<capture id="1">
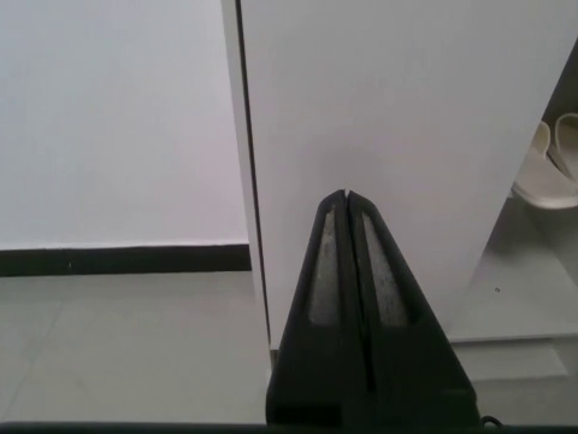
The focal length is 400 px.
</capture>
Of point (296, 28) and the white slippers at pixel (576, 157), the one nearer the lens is point (296, 28).
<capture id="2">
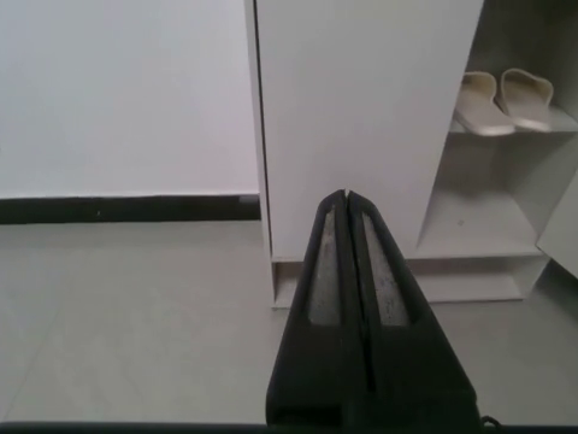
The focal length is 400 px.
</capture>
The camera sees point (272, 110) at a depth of 0.430 m.
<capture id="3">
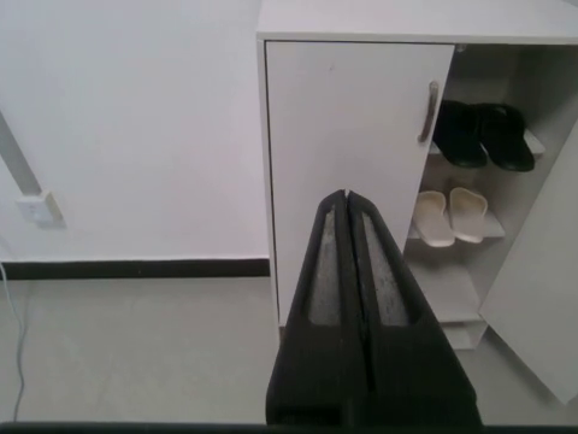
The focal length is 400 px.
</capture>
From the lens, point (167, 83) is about 0.727 m away.
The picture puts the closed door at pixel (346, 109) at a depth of 0.488 m.
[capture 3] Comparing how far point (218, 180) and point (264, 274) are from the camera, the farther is point (264, 274).
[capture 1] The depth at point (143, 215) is 0.658 m.
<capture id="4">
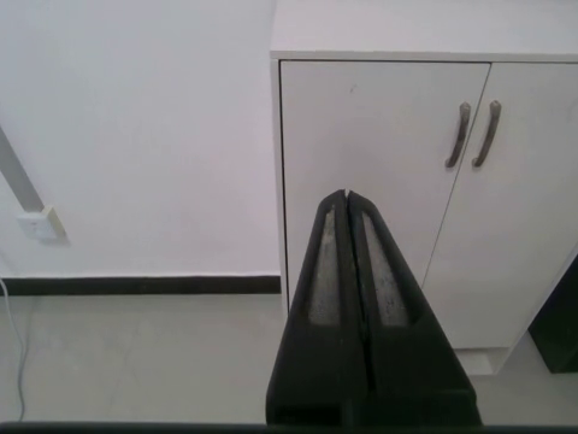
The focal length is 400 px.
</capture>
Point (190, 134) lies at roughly 0.732 m from the camera.
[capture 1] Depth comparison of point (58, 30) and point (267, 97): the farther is point (58, 30).
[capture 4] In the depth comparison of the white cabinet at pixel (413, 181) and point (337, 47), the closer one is point (337, 47).
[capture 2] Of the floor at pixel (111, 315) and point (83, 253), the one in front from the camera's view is the floor at pixel (111, 315).
